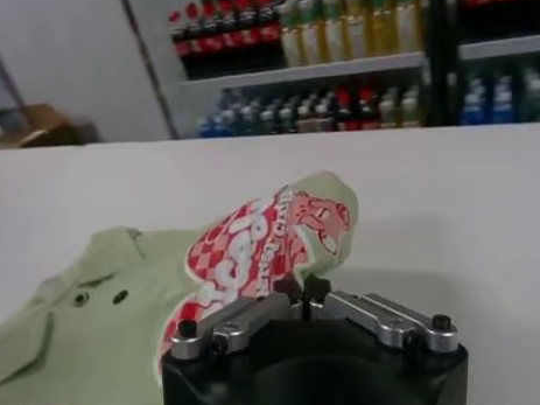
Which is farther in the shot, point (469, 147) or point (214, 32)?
point (214, 32)

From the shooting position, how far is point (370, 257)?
335 mm

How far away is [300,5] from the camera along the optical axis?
119.7cm

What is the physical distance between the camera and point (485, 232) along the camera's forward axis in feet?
1.06

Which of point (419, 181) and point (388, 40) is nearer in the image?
point (419, 181)

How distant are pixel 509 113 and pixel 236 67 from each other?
90.0 cm

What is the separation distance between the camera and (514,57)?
46.79 inches

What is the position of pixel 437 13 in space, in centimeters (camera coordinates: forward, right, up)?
(95.5, 42.8, 48.1)

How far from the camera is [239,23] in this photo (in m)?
1.29

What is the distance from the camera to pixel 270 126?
1444mm

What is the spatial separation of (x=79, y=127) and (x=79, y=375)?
9.530ft

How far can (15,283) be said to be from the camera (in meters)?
0.45

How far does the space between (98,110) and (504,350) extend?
2873 mm

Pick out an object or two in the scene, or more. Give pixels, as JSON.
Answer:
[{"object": "printed fabric", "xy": [254, 245]}]

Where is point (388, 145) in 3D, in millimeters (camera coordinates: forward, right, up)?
(487, 153, 73)

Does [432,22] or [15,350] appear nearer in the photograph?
[15,350]

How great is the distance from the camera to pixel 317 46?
1.22 metres

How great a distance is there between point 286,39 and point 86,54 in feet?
5.64
